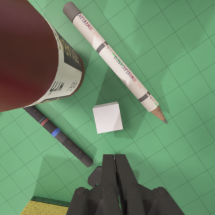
Prompt: Find the real distance, not the image one, between the block @ x=107, y=117 and the marker @ x=112, y=59.
Options: 34 mm | 48 mm
Response: 48 mm

Prompt: Depth of the block @ x=107, y=117 from the viewer?
Options: 254 mm | 127 mm
Response: 127 mm

Prompt: In this picture, how far from the camera is the pen @ x=59, y=135?
Options: 73 mm | 142 mm
Response: 142 mm

Prompt: Quick one: depth of the marker @ x=112, y=59?
Options: 130 mm | 234 mm | 73 mm | 41 mm
Response: 130 mm

Prompt: How far away does the bottle @ x=19, y=53 sit from the point where this was shot?
Options: 94 mm | 48 mm | 13 mm | 25 mm
Response: 48 mm

